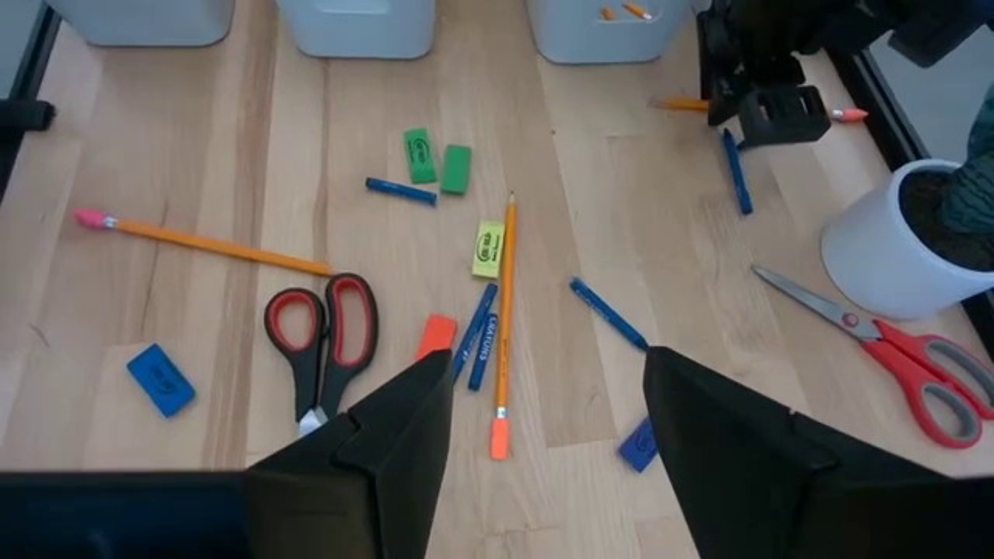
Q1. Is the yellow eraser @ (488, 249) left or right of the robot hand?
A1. Going by the photo, left.

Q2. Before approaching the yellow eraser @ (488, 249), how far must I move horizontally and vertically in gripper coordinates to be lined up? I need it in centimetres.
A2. Aligning the claw with the yellow eraser @ (488, 249) in gripper coordinates takes 1.9 cm left and 5.3 cm down.

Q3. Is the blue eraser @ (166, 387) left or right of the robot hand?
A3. Going by the photo, left.

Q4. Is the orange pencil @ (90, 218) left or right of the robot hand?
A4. Going by the photo, left.

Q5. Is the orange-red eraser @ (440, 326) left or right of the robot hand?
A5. Going by the photo, left.

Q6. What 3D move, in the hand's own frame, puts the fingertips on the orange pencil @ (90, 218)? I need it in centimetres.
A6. In the end effector's own frame, reaching the orange pencil @ (90, 218) takes a move of 30.3 cm left, 2.6 cm down and 25.2 cm forward.

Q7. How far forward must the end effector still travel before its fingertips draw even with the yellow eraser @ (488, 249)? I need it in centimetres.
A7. The yellow eraser @ (488, 249) is 26.4 cm ahead.

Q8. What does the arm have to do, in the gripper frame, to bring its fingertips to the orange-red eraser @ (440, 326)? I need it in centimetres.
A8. Go 5.2 cm left, 9.5 cm down and 21.8 cm forward.

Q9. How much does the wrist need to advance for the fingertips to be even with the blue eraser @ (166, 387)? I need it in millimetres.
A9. About 174 mm.

